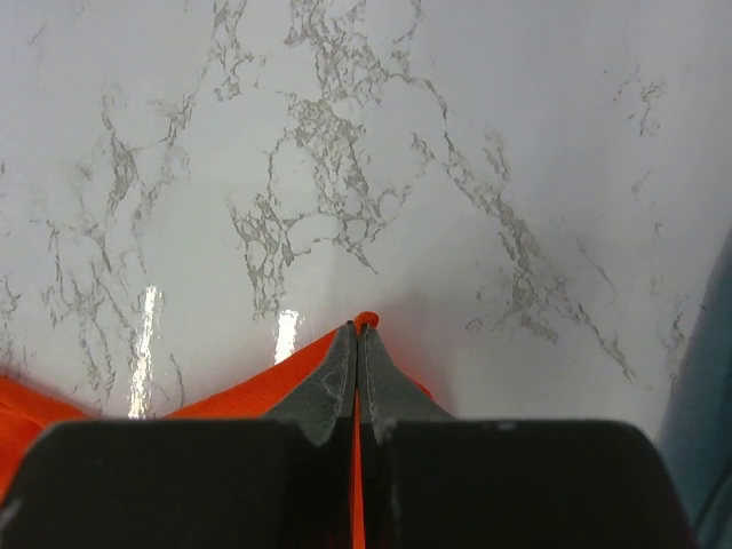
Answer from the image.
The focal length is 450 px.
The point at (164, 103) sits 7.9 inches from the camera.
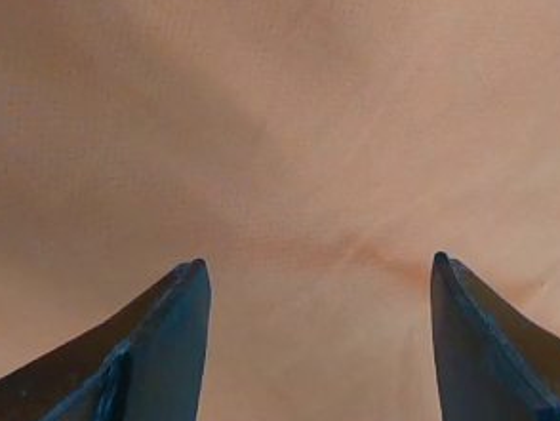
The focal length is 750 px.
The point at (12, 315) sits 7.3 inches from the camera.
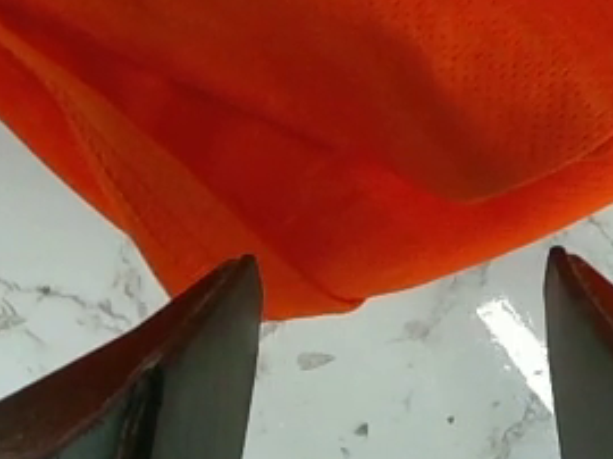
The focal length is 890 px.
The point at (282, 10) sits 5.5 inches from the camera.
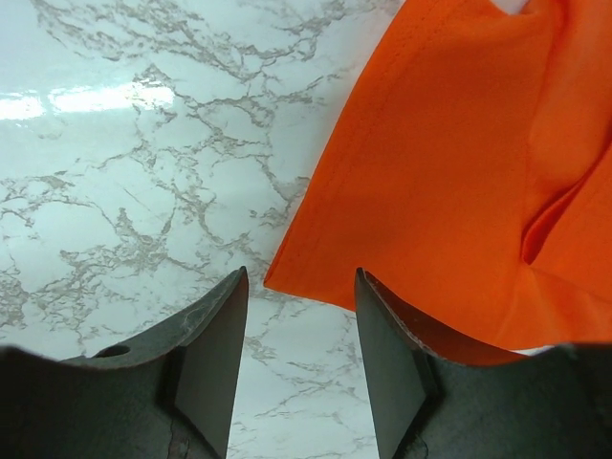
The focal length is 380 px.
The point at (508, 111) sits 5.8 inches from the camera.
